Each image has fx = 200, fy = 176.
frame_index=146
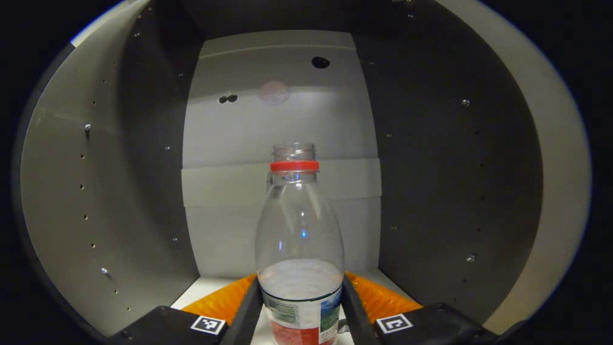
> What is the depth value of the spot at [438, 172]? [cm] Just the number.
16.9
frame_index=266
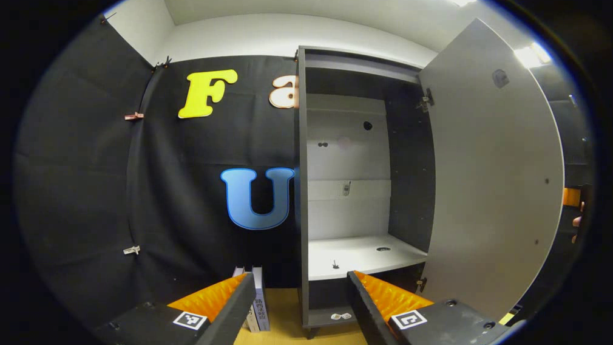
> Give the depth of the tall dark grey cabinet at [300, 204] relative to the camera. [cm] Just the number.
38.1
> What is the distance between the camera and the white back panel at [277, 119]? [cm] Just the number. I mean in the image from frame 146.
29.2
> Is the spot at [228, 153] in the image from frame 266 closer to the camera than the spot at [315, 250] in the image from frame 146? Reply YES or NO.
NO.
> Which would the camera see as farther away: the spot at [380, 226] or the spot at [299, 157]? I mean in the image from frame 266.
spot at [380, 226]
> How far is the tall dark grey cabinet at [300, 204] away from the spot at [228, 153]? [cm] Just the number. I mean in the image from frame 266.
56.0
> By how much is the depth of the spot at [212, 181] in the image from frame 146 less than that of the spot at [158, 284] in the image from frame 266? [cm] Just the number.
35.3
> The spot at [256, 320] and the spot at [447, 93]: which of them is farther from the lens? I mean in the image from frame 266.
spot at [256, 320]
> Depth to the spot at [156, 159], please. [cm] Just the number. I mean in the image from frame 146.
22.0
